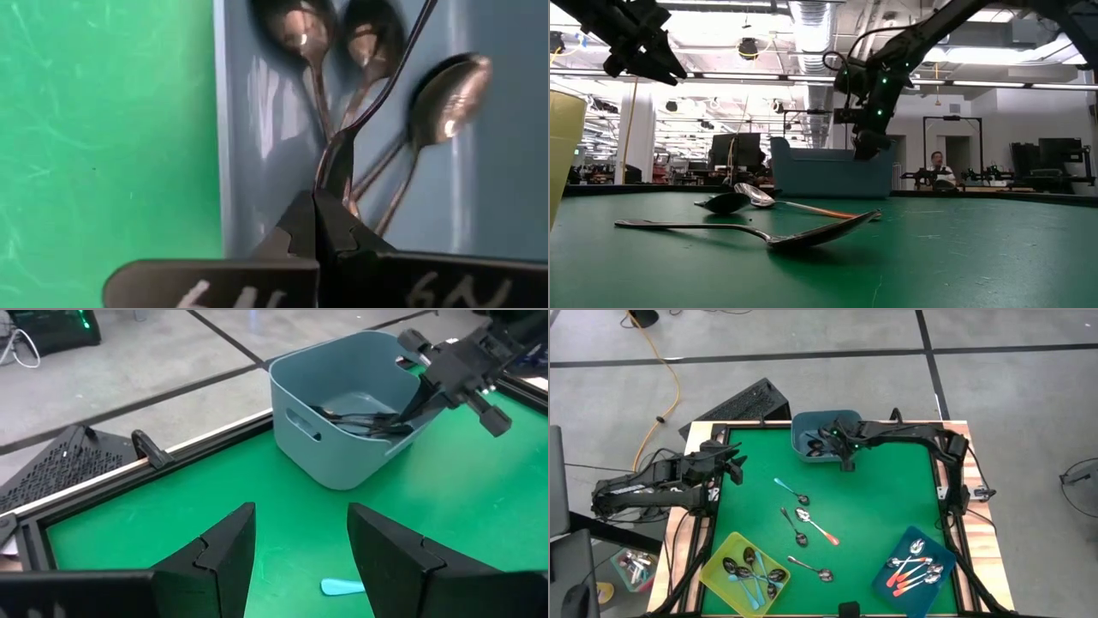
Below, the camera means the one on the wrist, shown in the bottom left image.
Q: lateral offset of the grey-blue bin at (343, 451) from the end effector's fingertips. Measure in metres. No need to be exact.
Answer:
0.06 metres right
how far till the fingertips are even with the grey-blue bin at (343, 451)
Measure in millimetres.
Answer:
203 millimetres
